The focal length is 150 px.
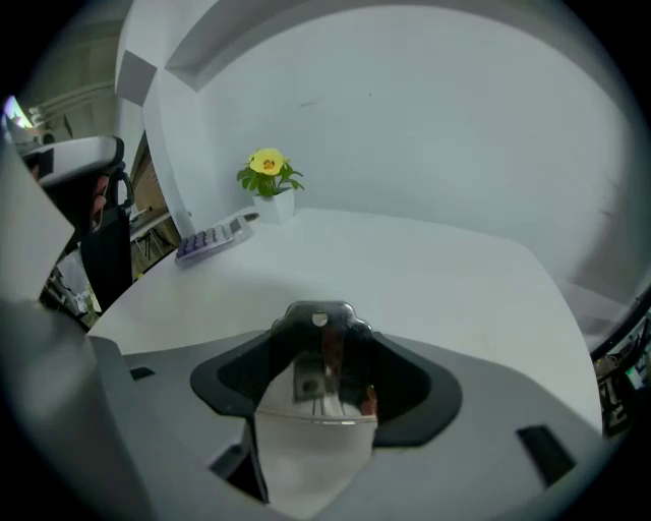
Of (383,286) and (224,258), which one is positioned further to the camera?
(224,258)

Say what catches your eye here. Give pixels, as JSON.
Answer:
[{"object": "clip", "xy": [305, 387]}]

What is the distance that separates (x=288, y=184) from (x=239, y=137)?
444 mm

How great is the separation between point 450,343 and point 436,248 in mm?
167

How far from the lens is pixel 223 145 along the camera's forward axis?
20.17 inches

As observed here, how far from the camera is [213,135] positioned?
0.499 m

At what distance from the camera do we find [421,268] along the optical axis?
0.196m

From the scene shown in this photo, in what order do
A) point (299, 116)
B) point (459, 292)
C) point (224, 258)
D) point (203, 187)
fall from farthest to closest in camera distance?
point (203, 187), point (299, 116), point (224, 258), point (459, 292)

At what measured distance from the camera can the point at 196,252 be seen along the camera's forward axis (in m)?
0.221

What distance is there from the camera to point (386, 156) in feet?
1.135

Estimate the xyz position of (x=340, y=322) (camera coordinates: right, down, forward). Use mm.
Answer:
(8, 41, 92)

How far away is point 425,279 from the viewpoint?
0.178 metres

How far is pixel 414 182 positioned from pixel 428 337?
15.19 inches

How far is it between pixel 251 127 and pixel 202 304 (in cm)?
60.6

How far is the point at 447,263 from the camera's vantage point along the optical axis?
7.88 inches

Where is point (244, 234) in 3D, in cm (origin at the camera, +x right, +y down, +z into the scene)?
(-15.8, -4.3, 27.2)

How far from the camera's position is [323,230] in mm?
293

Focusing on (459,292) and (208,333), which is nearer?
(208,333)
